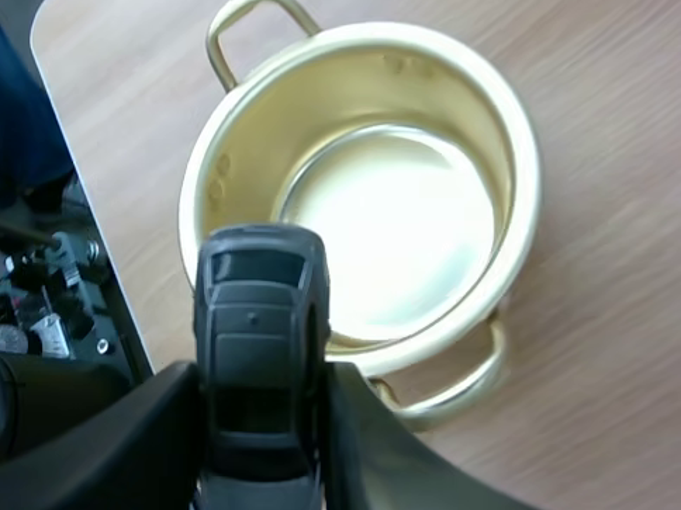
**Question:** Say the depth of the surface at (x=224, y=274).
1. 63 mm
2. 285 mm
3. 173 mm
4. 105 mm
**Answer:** 4. 105 mm

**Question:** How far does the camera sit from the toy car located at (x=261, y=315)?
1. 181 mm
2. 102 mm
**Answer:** 2. 102 mm

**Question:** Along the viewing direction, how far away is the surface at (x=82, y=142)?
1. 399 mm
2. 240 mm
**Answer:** 1. 399 mm

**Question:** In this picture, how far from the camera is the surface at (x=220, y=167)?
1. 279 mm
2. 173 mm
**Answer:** 1. 279 mm

